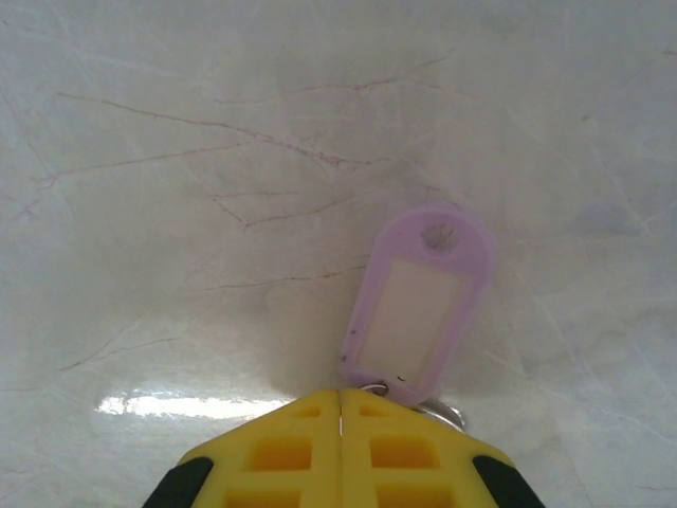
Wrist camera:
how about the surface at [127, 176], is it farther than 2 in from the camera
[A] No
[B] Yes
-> [B]
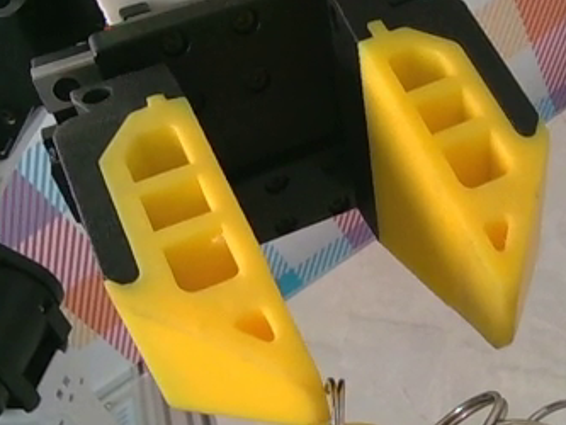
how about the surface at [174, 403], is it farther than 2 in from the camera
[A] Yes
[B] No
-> [A]
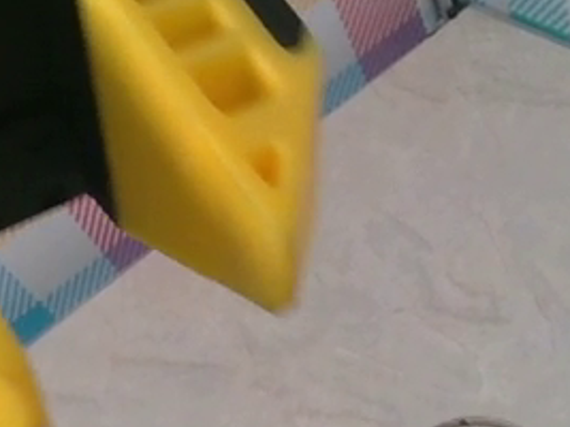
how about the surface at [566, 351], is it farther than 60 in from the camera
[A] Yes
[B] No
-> [B]
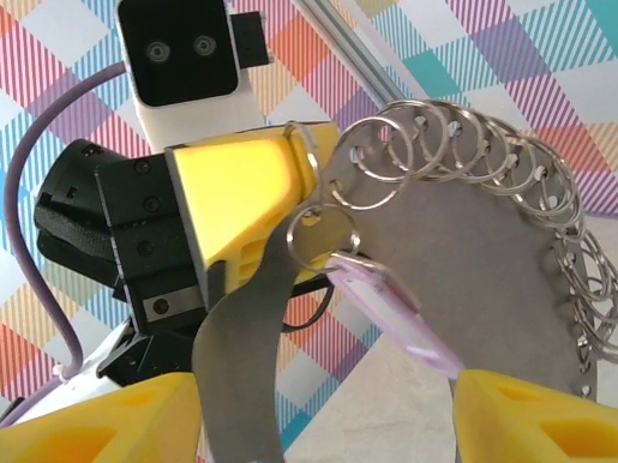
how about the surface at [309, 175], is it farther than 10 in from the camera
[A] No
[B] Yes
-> [A]
